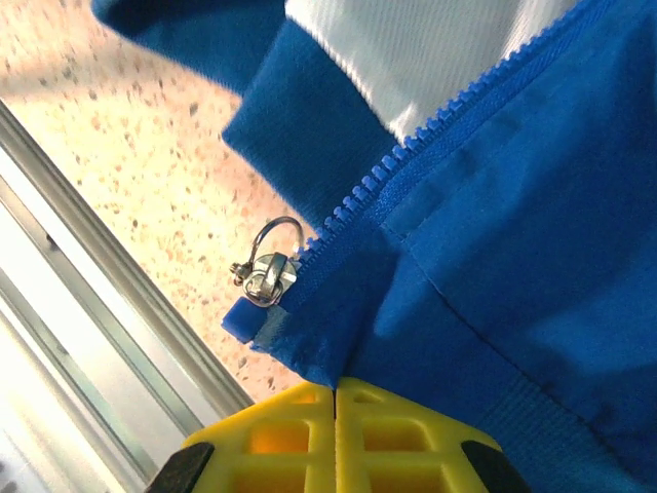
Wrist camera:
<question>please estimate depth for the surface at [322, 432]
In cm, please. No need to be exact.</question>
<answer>7 centimeters</answer>
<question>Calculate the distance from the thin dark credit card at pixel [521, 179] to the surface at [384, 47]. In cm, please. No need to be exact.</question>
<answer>I don't see any thin dark credit card in this image.</answer>
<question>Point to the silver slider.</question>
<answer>[265, 276]</answer>
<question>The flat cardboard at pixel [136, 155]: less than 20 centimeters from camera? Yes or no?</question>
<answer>No flat cardboard in view, so I can't say.</answer>
